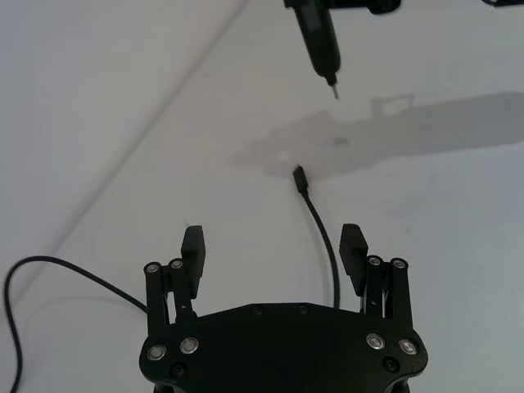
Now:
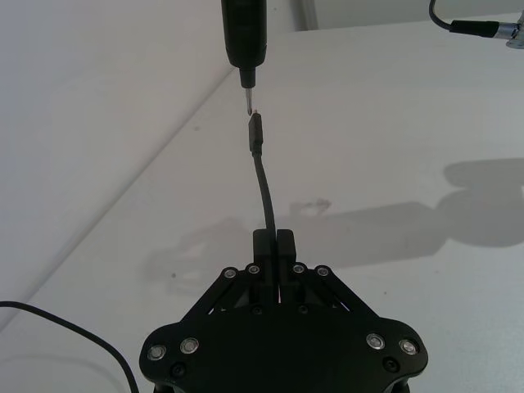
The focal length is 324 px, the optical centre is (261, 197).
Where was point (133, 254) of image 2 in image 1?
[146, 206]
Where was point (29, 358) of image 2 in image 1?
[57, 307]
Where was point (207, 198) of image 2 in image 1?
[217, 146]
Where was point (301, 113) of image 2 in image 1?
hidden
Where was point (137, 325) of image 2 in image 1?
hidden
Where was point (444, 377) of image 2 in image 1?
[472, 313]
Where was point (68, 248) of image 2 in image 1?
[85, 205]
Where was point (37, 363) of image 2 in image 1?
[64, 312]
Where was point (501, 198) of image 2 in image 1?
out of view
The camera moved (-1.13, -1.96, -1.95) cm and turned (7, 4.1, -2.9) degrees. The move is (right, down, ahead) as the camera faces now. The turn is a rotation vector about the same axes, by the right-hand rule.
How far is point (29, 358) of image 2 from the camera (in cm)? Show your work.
Match in image 1: (57, 307)
Lens distortion: small
With the camera's turn undone = (57, 307) rotated by (-7, -4.1, 2.9) degrees = (4, 348)
Shift in x = 4 - 29 = -25 px
Pixels from centre = 4 - 261 = -257 px
Depth = (focal length * move right - pixels from centre * move ahead) / shift = (324 * (-1.13) - (-257) * (-1.95)) / (-25) = (-366.12 - 501.15) / (-25) = -867.27 / (-25) = 34.7 cm
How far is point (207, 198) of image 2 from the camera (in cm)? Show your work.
Match in image 1: (217, 146)
Lens distortion: small
With the camera's turn undone = (217, 146) rotated by (-7, -4.1, 2.9) degrees = (195, 183)
Shift in y = 183 - 198 = -15 px
Pixels from centre = 183 - 197 = -14 px
Depth = (focal length * move down - pixels from centre * move ahead) / shift = (324 * (-1.96) - (-14) * (-1.95)) / (-15) = (-635.04 - 27.3) / (-15) = -662.34 / (-15) = 44.2 cm
